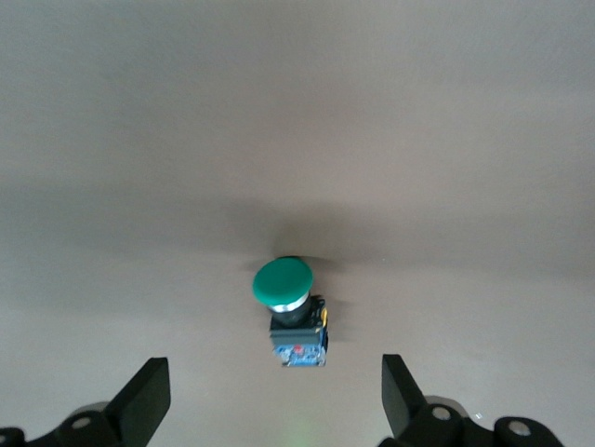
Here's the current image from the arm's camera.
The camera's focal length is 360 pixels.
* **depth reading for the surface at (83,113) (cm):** 19.8
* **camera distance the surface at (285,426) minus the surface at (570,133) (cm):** 18.7
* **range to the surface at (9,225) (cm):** 25.1
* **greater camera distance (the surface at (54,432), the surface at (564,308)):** surface at (564,308)
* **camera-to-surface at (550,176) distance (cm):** 18.9
